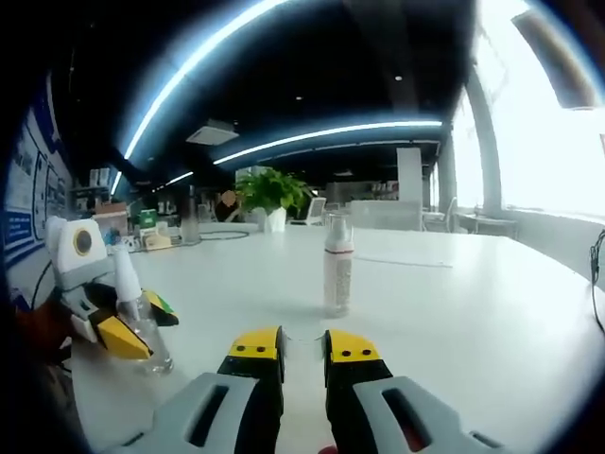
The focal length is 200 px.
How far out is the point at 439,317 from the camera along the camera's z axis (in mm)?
198

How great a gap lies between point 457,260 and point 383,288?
10.94 inches

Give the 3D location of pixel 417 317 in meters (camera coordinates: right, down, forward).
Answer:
(0.131, 0.103, 0.209)

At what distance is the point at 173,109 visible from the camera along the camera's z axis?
2.33 m

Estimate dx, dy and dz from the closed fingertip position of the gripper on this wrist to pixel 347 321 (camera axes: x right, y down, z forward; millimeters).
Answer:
(32, 48, 93)

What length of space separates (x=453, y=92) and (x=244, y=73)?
10.626 feet

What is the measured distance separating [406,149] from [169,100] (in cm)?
558.8

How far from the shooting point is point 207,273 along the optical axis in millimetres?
383

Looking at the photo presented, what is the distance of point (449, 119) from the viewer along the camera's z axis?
2.88 meters

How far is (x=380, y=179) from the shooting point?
532.9cm

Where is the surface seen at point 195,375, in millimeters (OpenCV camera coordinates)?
(-98, 120, 119)

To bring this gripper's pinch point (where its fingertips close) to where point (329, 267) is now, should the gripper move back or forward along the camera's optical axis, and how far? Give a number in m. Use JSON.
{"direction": "forward", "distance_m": 0.099}

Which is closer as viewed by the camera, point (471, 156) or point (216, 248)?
point (216, 248)

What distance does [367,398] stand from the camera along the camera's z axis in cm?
4.5

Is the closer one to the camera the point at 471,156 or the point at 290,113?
the point at 471,156

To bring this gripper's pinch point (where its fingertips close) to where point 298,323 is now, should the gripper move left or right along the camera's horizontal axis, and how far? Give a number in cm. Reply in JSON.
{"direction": "left", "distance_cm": 2.6}

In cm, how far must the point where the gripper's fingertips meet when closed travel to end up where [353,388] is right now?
7.6

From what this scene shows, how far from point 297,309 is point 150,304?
0.18m

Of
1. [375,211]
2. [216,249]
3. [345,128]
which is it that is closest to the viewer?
[216,249]

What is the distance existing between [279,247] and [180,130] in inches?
161.19

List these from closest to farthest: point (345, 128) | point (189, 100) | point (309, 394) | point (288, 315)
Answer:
1. point (309, 394)
2. point (288, 315)
3. point (189, 100)
4. point (345, 128)

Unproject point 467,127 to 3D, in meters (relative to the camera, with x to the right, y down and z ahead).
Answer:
(2.547, -1.730, 2.182)

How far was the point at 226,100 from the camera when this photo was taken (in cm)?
252.2

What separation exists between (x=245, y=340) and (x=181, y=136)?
4694 millimetres

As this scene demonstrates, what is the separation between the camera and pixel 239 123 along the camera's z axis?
3313 mm

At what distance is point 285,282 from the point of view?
351 millimetres

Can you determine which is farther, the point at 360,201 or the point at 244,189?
the point at 360,201
